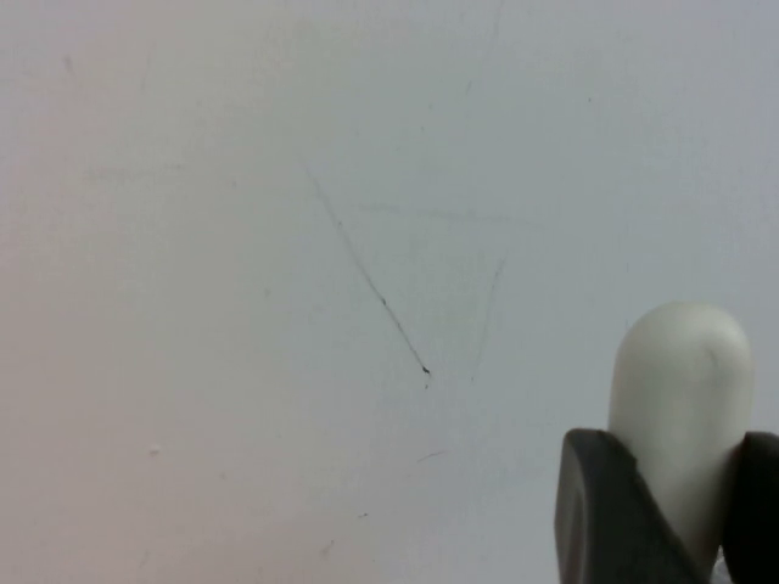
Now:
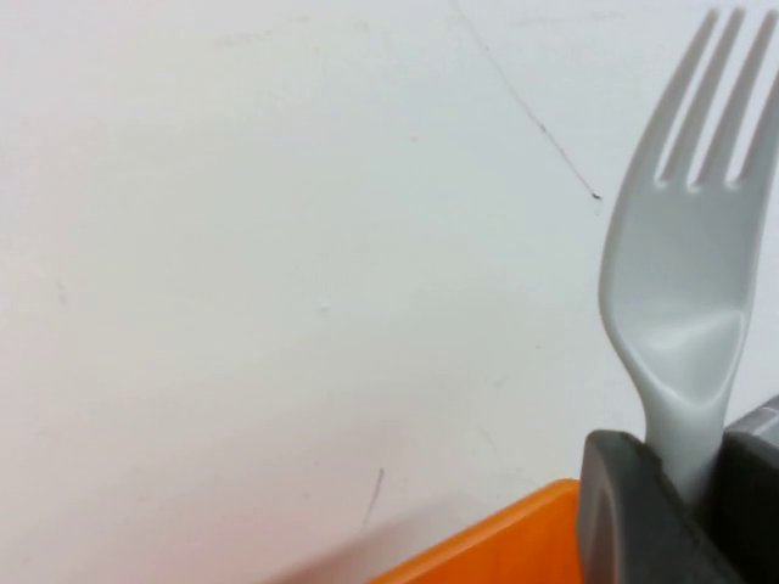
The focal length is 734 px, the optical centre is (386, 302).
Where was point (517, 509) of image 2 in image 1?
out of view
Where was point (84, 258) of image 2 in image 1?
out of view
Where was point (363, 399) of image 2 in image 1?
[184, 557]
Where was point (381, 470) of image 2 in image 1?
out of view
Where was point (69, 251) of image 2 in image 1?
out of view
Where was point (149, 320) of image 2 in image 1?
out of view
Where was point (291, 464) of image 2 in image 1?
out of view
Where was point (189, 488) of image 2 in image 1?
out of view
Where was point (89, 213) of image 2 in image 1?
out of view
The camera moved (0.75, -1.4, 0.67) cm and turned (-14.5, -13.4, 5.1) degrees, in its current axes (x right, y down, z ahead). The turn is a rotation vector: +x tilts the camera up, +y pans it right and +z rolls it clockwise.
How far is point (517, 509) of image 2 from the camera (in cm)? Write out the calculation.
Match in image 1: out of view, so can't triangulate
Depth ≈ 26.1 cm
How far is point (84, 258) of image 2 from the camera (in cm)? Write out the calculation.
Match in image 1: out of view, so can't triangulate
Depth ≈ 20.0 cm
